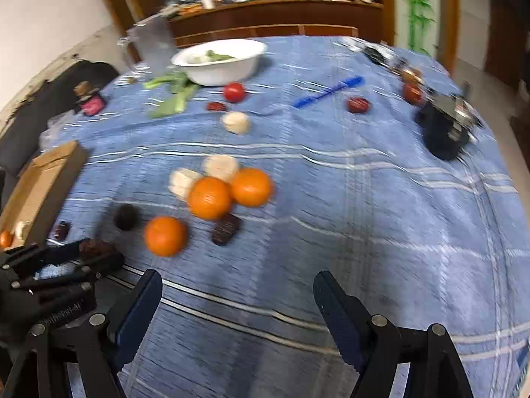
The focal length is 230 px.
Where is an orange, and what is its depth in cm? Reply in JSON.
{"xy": [164, 233], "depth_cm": 17.4}
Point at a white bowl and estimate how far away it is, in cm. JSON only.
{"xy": [222, 72], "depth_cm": 29.7}
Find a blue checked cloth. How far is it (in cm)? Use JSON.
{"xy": [426, 238], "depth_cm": 13.4}
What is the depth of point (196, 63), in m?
0.344
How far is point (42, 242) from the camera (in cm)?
23.7
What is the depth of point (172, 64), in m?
0.395
